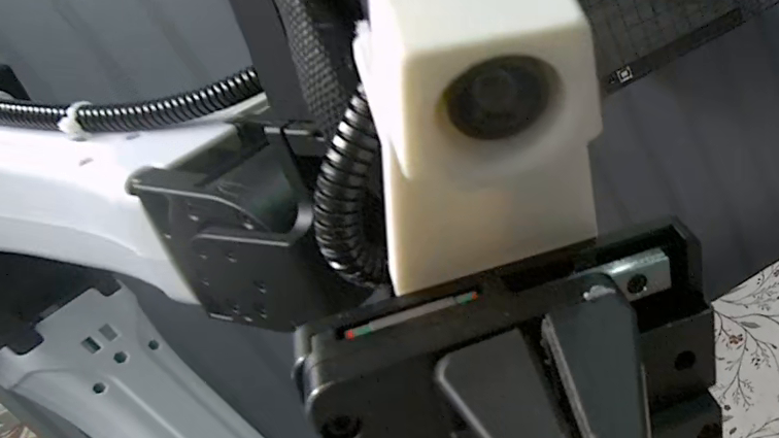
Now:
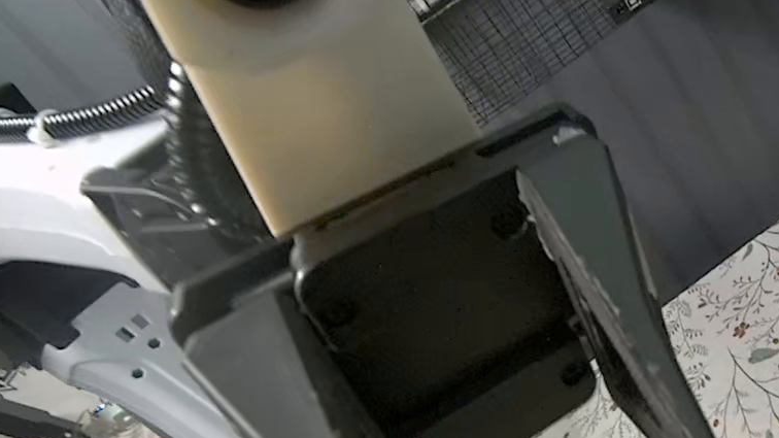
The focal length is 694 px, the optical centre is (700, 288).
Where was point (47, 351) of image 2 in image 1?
[2, 355]
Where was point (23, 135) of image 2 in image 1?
moved
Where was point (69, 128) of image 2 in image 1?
moved
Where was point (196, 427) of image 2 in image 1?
out of view
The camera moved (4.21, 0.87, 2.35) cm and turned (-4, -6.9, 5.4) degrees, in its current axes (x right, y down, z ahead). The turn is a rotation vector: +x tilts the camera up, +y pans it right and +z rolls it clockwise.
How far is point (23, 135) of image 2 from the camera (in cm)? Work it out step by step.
In image 1: it moved, so can't triangulate
Depth ~ 32.8 cm
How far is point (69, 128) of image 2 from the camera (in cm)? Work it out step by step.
In image 1: it moved, so can't triangulate
Depth ~ 32.3 cm
